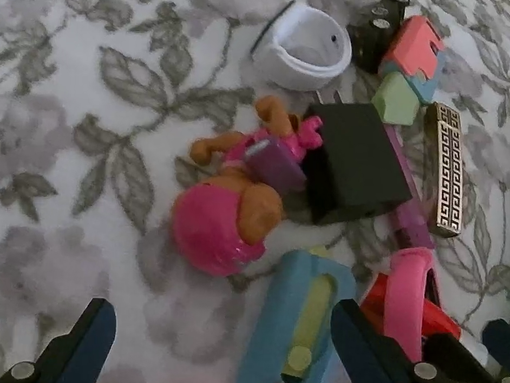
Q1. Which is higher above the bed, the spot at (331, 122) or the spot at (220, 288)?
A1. the spot at (331, 122)

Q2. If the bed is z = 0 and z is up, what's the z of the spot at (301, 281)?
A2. 0.6 inches

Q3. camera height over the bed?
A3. 5.9 inches

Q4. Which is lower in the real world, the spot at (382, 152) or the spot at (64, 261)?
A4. the spot at (64, 261)

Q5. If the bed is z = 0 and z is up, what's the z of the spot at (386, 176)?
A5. 1.1 inches

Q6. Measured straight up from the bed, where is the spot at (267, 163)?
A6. 1.2 inches

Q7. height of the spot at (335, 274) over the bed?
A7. 0.7 inches

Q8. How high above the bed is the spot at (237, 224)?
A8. 1.3 inches

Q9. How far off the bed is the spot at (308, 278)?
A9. 0.6 inches

